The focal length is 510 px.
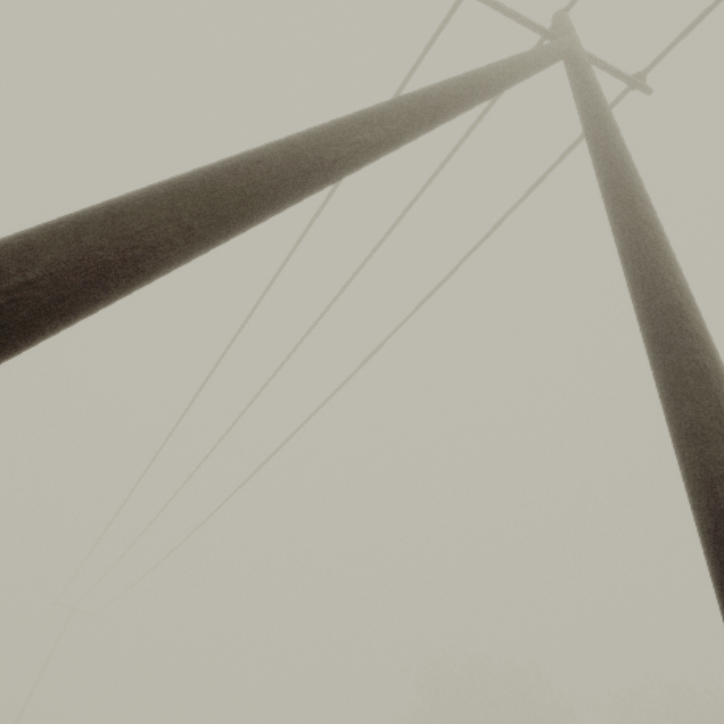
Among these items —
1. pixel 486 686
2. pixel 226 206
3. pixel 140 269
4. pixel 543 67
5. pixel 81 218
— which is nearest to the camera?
pixel 81 218

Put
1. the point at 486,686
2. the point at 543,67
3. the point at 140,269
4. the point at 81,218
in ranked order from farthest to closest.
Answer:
1. the point at 486,686
2. the point at 543,67
3. the point at 140,269
4. the point at 81,218

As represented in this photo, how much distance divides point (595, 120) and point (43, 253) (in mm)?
4363

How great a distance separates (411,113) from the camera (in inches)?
104

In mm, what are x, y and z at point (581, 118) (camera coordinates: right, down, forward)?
(1824, -2071, 4522)

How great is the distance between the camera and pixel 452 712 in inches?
1305

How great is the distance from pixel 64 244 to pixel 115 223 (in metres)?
0.15

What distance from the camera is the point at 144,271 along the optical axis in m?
1.35

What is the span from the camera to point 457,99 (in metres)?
3.13

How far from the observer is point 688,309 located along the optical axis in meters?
2.44

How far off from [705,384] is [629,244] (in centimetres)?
114

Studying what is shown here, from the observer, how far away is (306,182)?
1923 millimetres

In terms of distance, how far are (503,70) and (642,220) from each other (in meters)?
1.68

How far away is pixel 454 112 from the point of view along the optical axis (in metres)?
3.15

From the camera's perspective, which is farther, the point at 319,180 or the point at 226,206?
the point at 319,180

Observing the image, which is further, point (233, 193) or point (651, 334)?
point (651, 334)

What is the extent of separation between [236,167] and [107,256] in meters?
0.60

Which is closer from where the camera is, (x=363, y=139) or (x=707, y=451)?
(x=707, y=451)

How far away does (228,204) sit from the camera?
5.18 ft
